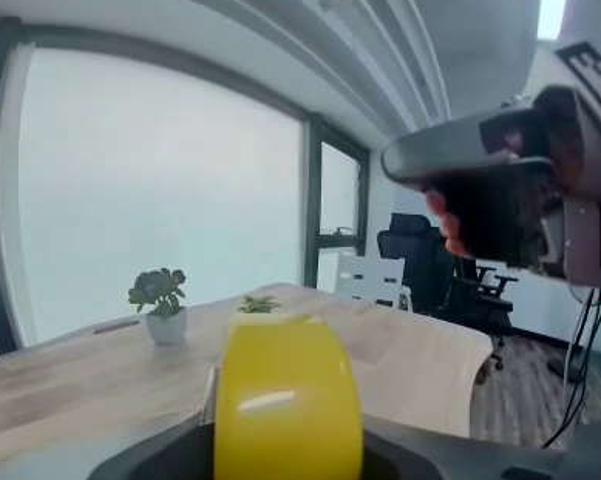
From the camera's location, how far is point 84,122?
62.7 centimetres

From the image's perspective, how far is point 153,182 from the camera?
0.861 m

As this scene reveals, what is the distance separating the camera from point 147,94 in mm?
815

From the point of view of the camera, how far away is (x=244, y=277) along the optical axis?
1.278 meters

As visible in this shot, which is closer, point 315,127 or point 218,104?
point 218,104

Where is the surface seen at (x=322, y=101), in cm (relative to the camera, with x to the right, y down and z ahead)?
(15.2, -86.8, 143.2)

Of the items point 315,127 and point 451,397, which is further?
point 315,127

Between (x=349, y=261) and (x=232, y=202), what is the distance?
710 millimetres

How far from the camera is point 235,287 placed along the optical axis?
122.9 cm

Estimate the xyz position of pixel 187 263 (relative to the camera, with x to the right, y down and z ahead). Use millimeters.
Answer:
(-518, 92, 993)

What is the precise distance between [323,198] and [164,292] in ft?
5.045

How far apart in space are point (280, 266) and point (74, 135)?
1.267m

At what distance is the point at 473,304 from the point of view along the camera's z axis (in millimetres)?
1501

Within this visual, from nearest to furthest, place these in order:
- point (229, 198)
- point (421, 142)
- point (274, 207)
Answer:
point (421, 142), point (229, 198), point (274, 207)

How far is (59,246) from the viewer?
565 millimetres

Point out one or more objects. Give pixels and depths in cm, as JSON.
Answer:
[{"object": "yellow tape measure", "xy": [288, 425], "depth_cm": 5.1}]

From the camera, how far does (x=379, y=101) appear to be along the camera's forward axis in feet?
5.850

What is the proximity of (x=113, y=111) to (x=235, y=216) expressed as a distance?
738 mm
